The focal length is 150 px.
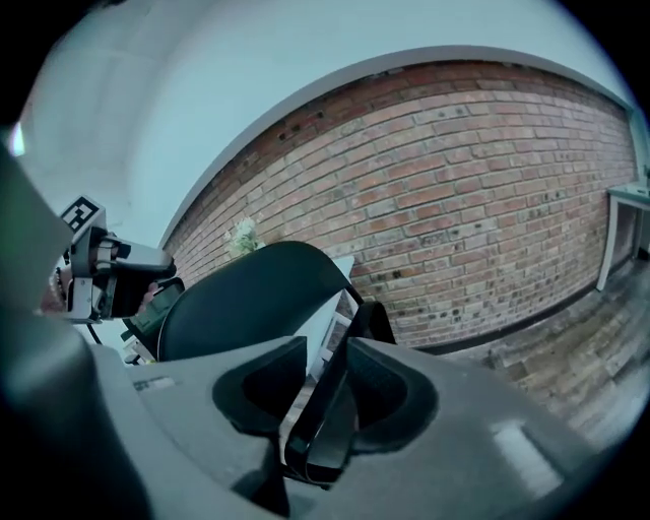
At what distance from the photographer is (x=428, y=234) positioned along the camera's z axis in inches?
21.48

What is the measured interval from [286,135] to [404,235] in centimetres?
67.1

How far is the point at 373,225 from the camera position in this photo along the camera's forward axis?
60.4 cm

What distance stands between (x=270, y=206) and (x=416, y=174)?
2.172ft

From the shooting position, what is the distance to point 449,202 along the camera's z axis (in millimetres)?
473

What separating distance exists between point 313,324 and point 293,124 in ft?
2.553

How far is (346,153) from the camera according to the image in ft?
1.733

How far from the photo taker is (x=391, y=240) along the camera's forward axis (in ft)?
1.975

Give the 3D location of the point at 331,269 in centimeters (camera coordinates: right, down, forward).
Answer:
(1.7, 2.5, 40.9)

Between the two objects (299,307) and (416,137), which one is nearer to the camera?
(299,307)

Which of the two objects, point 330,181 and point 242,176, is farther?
point 242,176

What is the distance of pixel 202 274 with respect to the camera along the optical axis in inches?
46.06

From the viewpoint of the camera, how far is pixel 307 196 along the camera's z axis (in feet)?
2.107

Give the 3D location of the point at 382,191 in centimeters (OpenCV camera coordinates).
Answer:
(22.2, -26.9, 54.4)

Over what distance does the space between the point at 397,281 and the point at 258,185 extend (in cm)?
82.3

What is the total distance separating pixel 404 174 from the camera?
49.3cm

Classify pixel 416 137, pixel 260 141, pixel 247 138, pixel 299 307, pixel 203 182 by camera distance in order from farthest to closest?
1. pixel 203 182
2. pixel 260 141
3. pixel 247 138
4. pixel 416 137
5. pixel 299 307

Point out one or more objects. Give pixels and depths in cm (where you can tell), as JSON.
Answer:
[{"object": "black frame bar", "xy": [334, 406]}, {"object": "curved backrest", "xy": [254, 296], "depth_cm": 24.9}]
